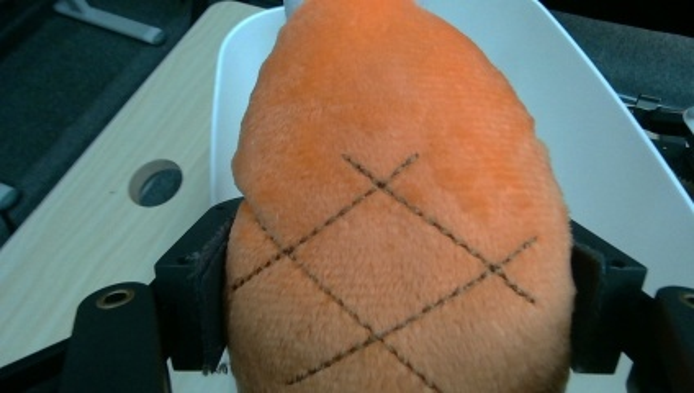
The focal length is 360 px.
(1) Depth comparison between pixel column 635, row 331 and pixel column 172, row 126: which is farther?
Solution: pixel column 172, row 126
(2) How far from the camera would you say pixel column 485, row 287 is? I need it in cm. A rough figure will do.
Solution: approximately 6 centimetres
(3) Which one's further back, pixel column 557, row 375 or pixel column 74, row 25?
Solution: pixel column 74, row 25
(4) In this picture, how far from the camera is pixel column 102, row 300? I need it in cm. A rough figure will do.
Solution: approximately 6 centimetres
(5) For the log: distance between pixel column 74, row 25 and pixel column 172, row 126? I need it in cm. A rough figure will do.
Solution: approximately 148 centimetres
(6) What is the depth value of pixel column 647, row 238? I need it in cm. A rough figure will do.
Solution: approximately 18 centimetres
